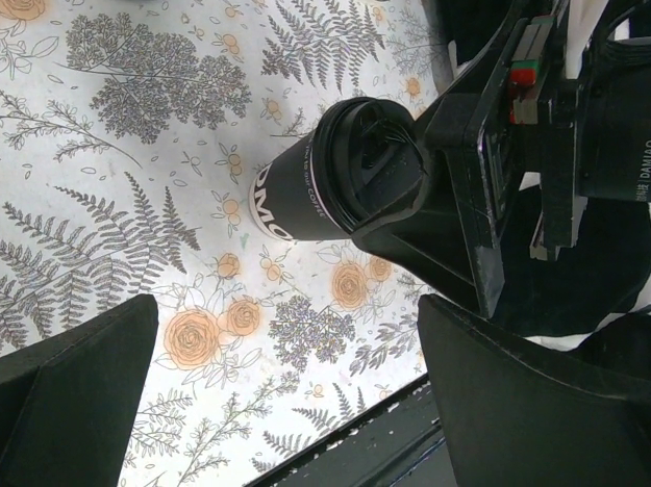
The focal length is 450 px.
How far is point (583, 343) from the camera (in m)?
0.470
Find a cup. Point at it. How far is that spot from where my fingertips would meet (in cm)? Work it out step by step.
Where the fingertips would meet: pixel (289, 298), depth: about 14.9 cm
Cup: pixel (350, 169), depth: about 24.6 cm
Forward = object depth - fingertip depth = 24.6 - 14.9 = 9.7 cm
Right of the fingertips: about 3.2 cm
Down from the fingertips: about -5.9 cm
Straight-line distance = sqrt(forward^2 + right^2 + down^2) = sqrt(9.7^2 + 3.2^2 + (-5.9)^2) = 11.8 cm
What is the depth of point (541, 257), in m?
0.190
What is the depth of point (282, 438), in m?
0.340
